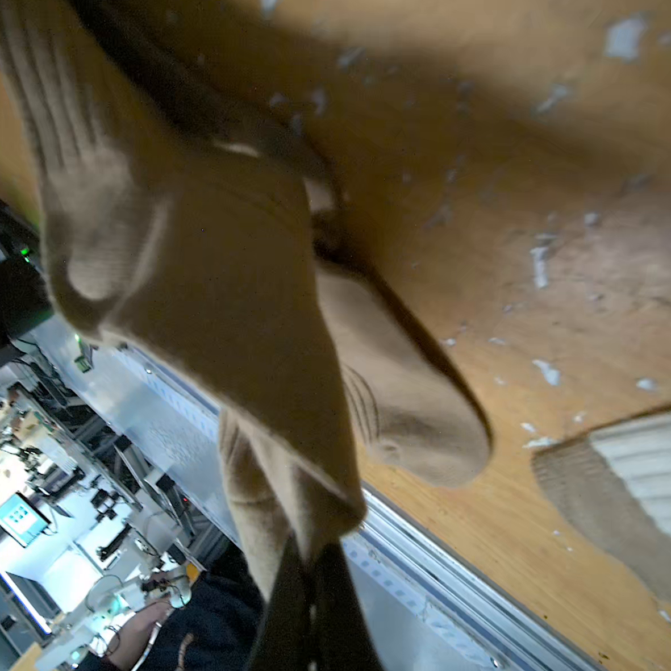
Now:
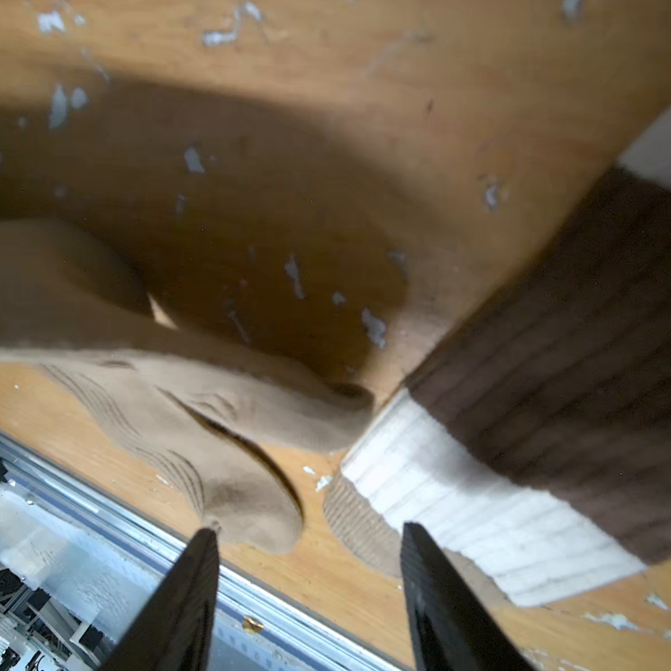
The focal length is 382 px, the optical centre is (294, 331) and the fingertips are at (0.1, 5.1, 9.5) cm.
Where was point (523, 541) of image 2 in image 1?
out of view
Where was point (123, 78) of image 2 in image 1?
out of view
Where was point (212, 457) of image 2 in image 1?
[404, 387]
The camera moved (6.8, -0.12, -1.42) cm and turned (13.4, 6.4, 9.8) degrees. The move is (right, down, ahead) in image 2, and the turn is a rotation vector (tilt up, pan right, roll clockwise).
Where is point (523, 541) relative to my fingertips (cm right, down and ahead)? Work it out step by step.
Match in image 1: out of view, so can't triangulate
Depth ≈ 11.1 cm
Right of the camera ≈ 6.7 cm
Down from the camera ≈ 5.7 cm
From the fingertips = (right, down, depth) - fingertips = (6.7, 5.7, 11.1) - (0.1, 5.1, 9.5) = (6.6, 0.6, 1.6) cm
Is that point where the fingertips would close? no
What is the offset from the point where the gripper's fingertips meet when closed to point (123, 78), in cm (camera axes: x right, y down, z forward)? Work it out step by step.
Match in image 1: out of view, so can't triangulate
Depth ≈ 9.2 cm
Right of the camera ≈ -4.2 cm
Down from the camera ≈ -5.7 cm
From the fingertips = (right, down, depth) - fingertips = (-4.2, -5.7, 9.2) - (0.1, 5.1, 9.5) = (-4.3, -10.8, -0.3) cm
Is that point where the fingertips would close? no
